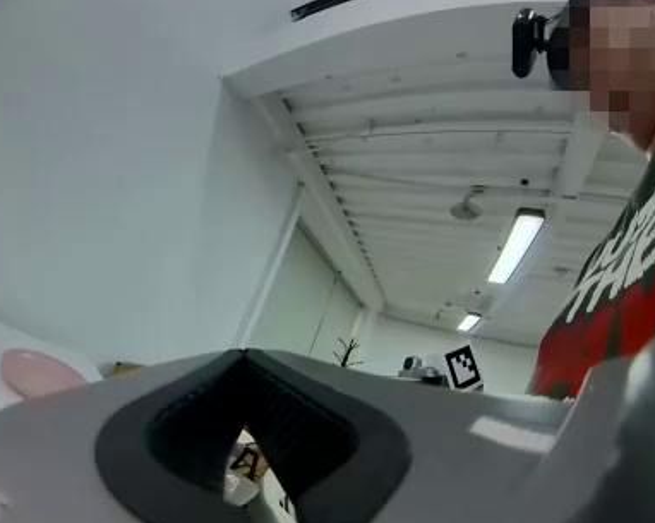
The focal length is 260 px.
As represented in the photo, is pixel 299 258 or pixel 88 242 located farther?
pixel 299 258

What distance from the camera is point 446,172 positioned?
1.939 meters

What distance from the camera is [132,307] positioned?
39.37 inches

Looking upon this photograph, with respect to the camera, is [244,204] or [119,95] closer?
[119,95]

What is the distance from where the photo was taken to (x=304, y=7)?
1.664 metres

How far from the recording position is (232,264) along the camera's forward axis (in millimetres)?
1599

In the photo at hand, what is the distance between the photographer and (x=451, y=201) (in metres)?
2.236

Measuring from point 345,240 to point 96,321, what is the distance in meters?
2.522

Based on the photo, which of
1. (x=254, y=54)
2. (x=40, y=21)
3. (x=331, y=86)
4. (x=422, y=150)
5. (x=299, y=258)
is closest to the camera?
(x=40, y=21)

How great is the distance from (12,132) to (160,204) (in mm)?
719

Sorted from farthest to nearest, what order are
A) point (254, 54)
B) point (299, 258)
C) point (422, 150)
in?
point (299, 258), point (422, 150), point (254, 54)

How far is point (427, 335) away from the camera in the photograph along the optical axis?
4.976 metres

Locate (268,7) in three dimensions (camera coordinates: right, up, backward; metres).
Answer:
(-0.318, 1.976, -1.439)

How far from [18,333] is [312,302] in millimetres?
2896

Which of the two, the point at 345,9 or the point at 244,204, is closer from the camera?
the point at 345,9

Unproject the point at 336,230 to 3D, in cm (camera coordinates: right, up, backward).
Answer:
(10.5, 32.2, -277.3)

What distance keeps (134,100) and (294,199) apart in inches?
58.38

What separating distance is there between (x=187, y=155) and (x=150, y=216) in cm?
39.3

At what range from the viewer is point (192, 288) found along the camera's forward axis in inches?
52.34

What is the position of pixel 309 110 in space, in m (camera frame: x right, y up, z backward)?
(-0.082, 1.081, -1.695)

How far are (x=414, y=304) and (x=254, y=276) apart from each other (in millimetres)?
3910

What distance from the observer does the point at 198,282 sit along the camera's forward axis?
53.38 inches

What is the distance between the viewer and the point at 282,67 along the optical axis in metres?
1.128
